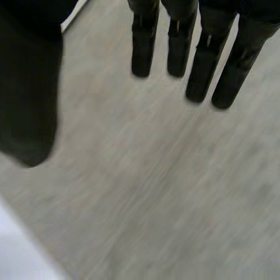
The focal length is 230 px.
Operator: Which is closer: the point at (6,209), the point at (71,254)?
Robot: The point at (71,254).
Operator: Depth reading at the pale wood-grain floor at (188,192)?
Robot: 19.0 inches.
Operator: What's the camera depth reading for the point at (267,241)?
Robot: 16.0 inches.
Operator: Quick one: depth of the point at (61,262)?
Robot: 21.0 inches.
